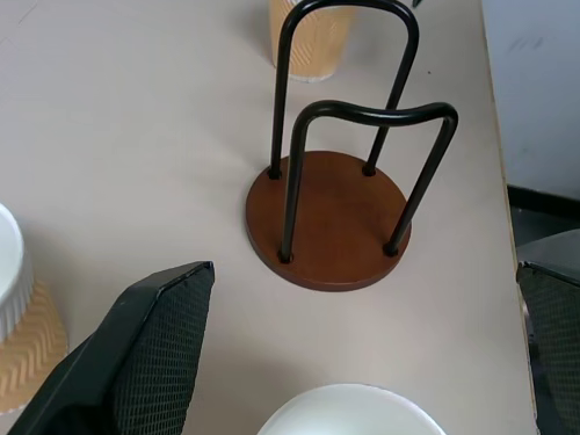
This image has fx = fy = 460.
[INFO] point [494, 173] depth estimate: 326mm
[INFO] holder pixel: [327, 219]
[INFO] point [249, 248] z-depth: 275mm
